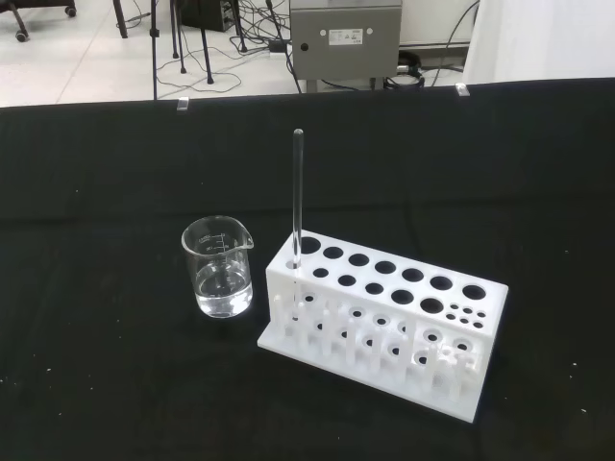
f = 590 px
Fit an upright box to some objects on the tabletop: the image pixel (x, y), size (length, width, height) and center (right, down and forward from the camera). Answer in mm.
- white test tube rack: [415, 331]; [225, 98, 90]; [70, 90, 596] mm
- glass beaker: [215, 248]; [70, 67, 100]; [-95, 42, 653] mm

